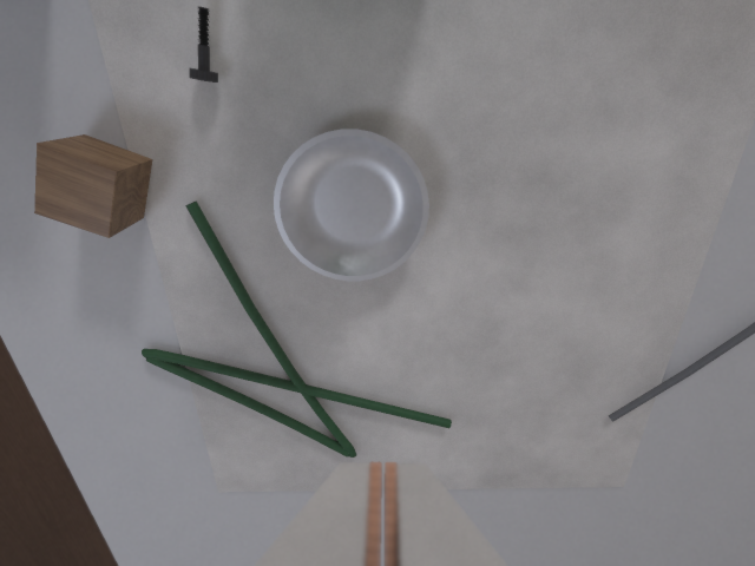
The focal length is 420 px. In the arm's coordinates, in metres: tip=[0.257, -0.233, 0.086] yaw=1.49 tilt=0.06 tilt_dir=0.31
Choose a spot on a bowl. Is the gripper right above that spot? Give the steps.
Bowl: at (350, 204)
Spot straight below the gripper: (378, 219)
Offset right in the picture: about -0.014 m
Offset up in the picture: about 0.008 m
Picture right, in the arm's axes = (cos(yaw), sin(yaw)) = (cos(1.49), sin(1.49)) = (0.081, 0.997)
Picture up, in the arm's axes = (-sin(yaw), cos(yaw)) = (-0.997, 0.081)
Move = offset right * picture right + offset up * picture up = -0.014 * (0.081, 0.997) + 0.008 * (-0.997, 0.081) = (-0.009, -0.013) m
New position = tip + move = (0.257, -0.233) + (-0.009, -0.013) = (0.248, -0.246) m
Length of the move = sqrt((-0.009)^2 + (-0.013)^2) = 0.016 m
Lined up (within 0.02 m)? 0.016 < 0.02, so yes
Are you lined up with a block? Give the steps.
Block: at (91, 184)
Spot straight below the gripper: (378, 219)
Offset right in the picture: about -0.125 m
Offset up in the picture: about 0.025 m
Picture right, in the arm's axes = (cos(yaw), sin(yaw)) = (cos(1.49), sin(1.49)) = (0.081, 0.997)
Picture up, in the arm's axes = (-sin(yaw), cos(yaw)) = (-0.997, 0.081)
Move = offset right * picture right + offset up * picture up = -0.125 * (0.081, 0.997) + 0.025 * (-0.997, 0.081) = (-0.035, -0.123) m
New position = tip + move = (0.257, -0.233) + (-0.035, -0.123) = (0.222, -0.356) m
Length of the move = sqrt((-0.035)^2 + (-0.123)^2) = 0.128 m
Lined up (within 0.02 m)? 0.128 >= 0.02, so no
